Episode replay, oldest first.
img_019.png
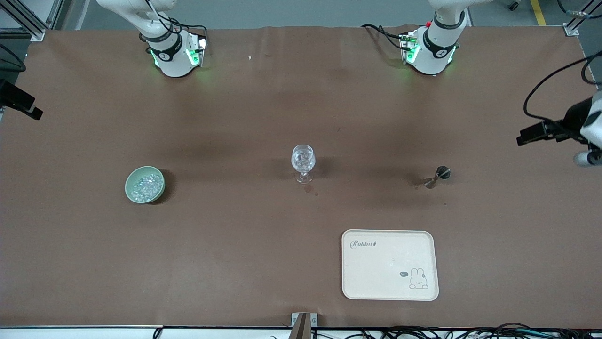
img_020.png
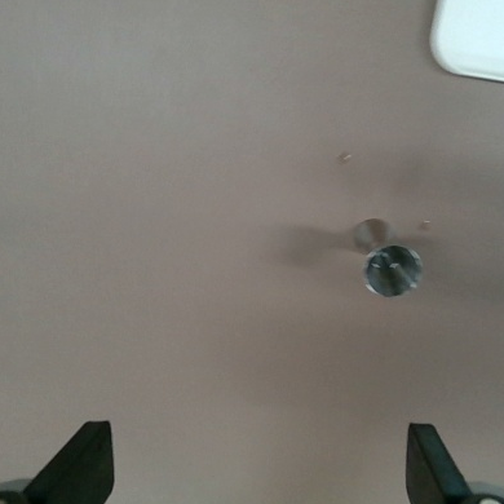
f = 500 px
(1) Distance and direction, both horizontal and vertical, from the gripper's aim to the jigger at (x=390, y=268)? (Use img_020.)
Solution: 9.6 centimeters right, 3.5 centimeters up
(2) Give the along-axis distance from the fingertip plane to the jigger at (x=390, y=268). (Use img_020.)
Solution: roughly 27.2 centimeters
